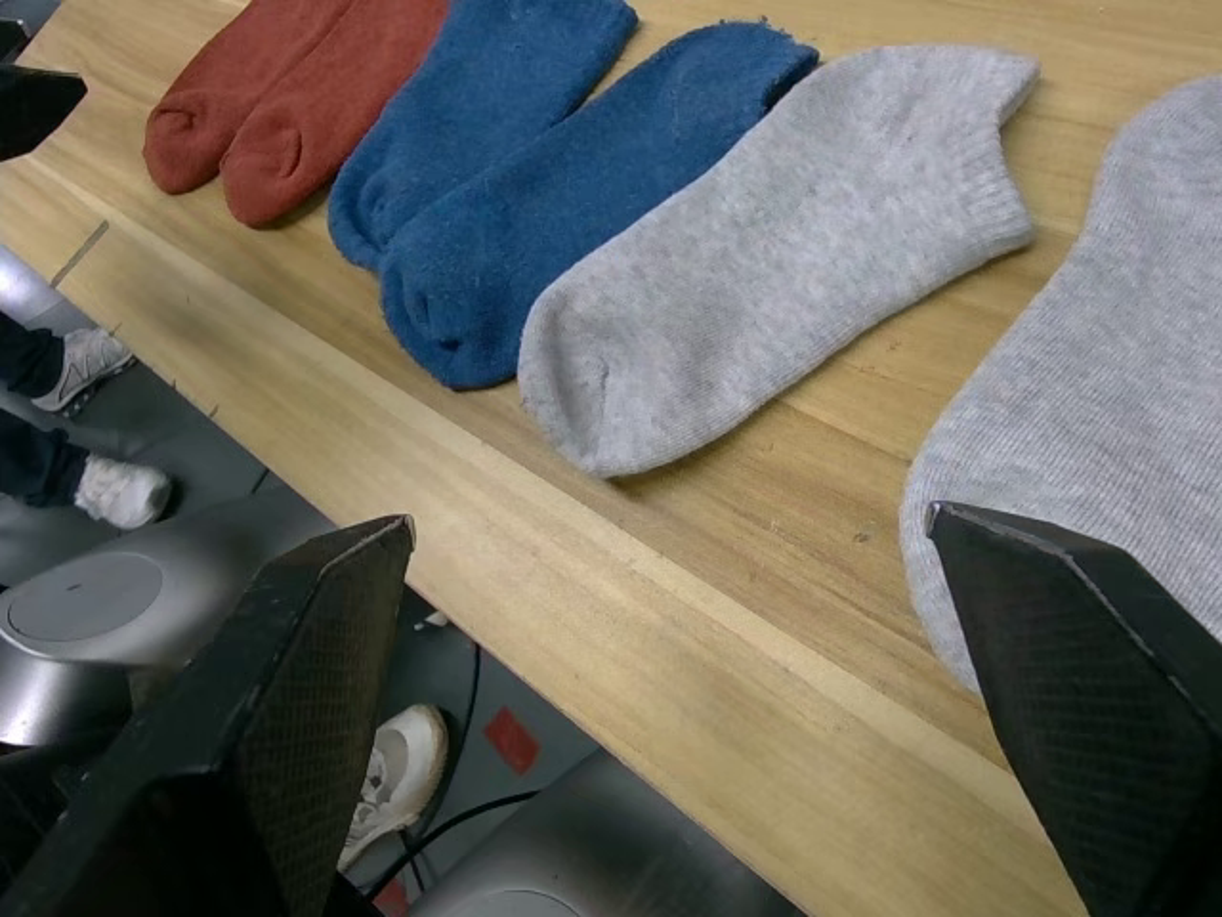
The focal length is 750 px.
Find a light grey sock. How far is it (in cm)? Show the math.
Pixel: (867, 191)
Edges: (528, 406), (1028, 89)
Apparent size = √((1028 − 528)² + (406 − 89)²) = 592 px
Actual size ≈ 17.9 cm
Distance = focal length × actual size / apparent size = 750 × 17.9 / 592 = 22.7 cm
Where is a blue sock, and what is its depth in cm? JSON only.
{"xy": [472, 262], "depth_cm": 26.4}
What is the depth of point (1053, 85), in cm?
22.6
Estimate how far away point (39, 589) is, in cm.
31.1
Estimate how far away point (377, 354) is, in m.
0.290
